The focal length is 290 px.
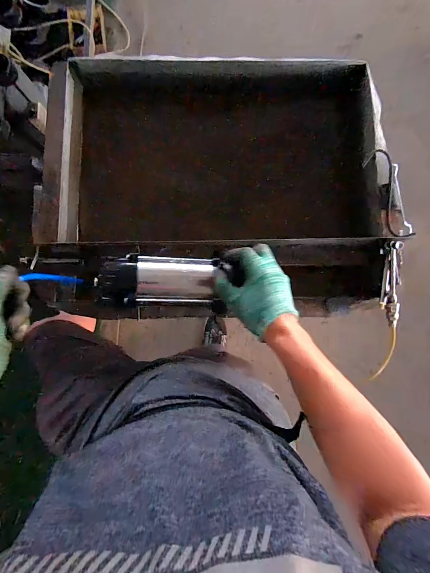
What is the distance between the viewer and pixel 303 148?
2.398 ft

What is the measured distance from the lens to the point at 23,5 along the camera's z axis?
1.245m

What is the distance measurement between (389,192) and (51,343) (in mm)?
812

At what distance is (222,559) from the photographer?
0.710 ft

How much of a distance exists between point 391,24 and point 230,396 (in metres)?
2.014

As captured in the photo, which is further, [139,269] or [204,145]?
[204,145]

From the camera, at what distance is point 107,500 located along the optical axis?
270mm

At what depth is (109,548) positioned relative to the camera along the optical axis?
227 mm

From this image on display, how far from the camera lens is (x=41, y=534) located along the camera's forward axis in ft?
0.775

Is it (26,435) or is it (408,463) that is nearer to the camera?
(408,463)

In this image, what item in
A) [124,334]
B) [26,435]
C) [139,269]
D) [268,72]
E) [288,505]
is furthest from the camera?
[124,334]

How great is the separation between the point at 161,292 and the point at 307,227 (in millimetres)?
481

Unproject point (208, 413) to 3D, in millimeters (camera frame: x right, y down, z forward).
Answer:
(-10, 155, 383)

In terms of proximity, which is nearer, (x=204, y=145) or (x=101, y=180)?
(x=101, y=180)

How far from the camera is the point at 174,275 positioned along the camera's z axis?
1.600ft

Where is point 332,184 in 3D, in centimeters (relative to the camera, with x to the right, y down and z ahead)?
(29.3, -26.4, 71.4)

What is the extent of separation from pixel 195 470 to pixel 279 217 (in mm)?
672

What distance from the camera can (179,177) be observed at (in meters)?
0.783

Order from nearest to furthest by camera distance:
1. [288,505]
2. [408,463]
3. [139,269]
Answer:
[288,505] < [408,463] < [139,269]

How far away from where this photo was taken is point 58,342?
0.652 metres

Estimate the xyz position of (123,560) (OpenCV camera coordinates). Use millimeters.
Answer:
(-65, 186, 219)

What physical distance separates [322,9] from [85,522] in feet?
7.359

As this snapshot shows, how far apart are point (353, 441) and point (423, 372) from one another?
132.7cm
